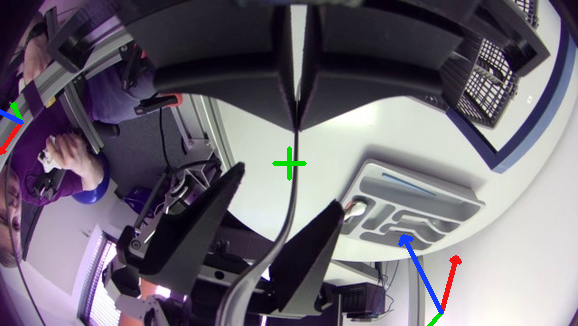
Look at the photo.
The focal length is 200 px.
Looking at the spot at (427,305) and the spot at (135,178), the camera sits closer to the spot at (427,305).
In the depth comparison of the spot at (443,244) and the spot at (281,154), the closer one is the spot at (281,154).
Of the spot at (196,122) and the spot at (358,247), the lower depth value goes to the spot at (196,122).
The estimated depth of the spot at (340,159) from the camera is 40 centimeters.
